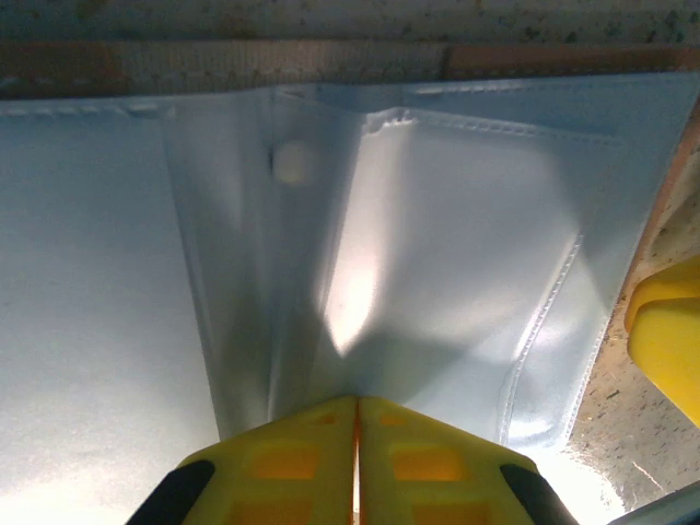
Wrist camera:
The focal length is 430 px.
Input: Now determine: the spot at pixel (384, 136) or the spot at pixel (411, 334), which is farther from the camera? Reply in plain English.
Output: The more distant is the spot at pixel (411, 334).
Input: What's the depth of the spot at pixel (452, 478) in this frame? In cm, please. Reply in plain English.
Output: Maybe 7 cm.
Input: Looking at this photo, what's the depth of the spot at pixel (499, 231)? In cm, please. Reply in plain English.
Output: About 9 cm.
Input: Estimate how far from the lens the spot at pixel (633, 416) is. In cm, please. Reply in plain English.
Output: The depth is 16 cm.
